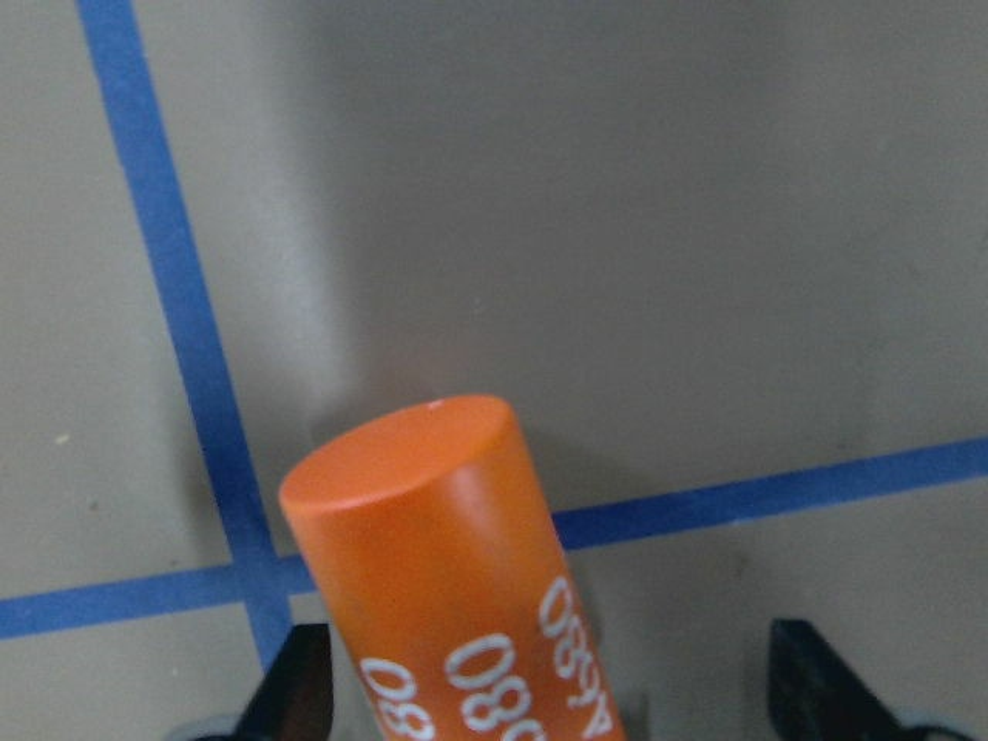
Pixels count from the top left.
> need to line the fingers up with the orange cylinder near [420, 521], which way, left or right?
left
